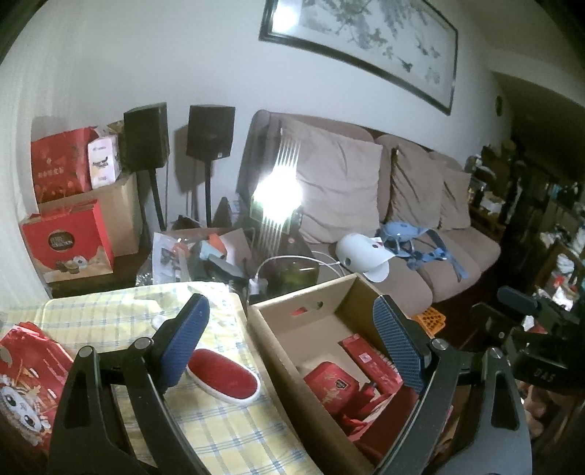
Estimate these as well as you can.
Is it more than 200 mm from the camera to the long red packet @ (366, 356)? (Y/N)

Y

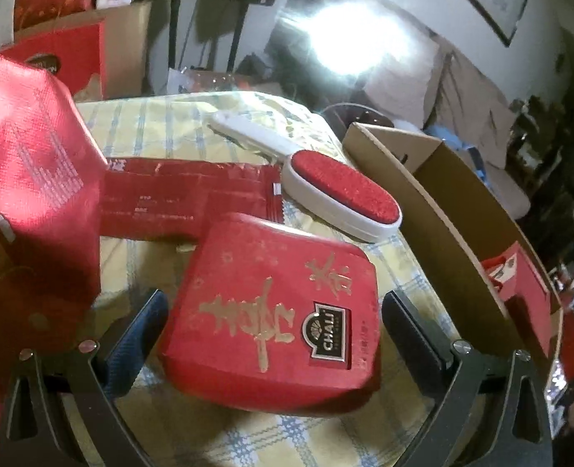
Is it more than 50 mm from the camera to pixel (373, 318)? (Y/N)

Y

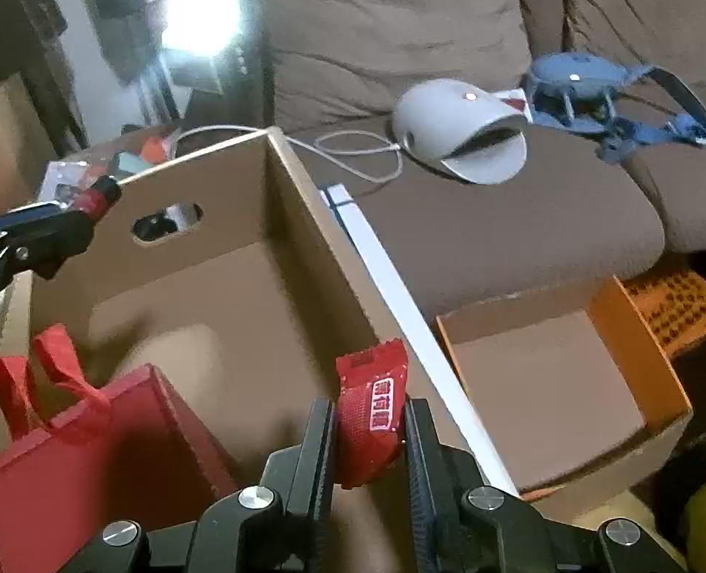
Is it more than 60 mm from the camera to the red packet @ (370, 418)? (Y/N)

Y

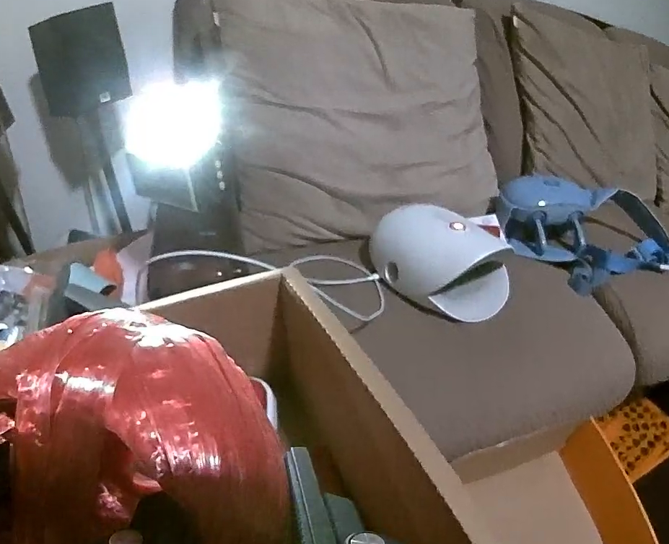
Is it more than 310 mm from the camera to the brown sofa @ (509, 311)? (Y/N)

Y

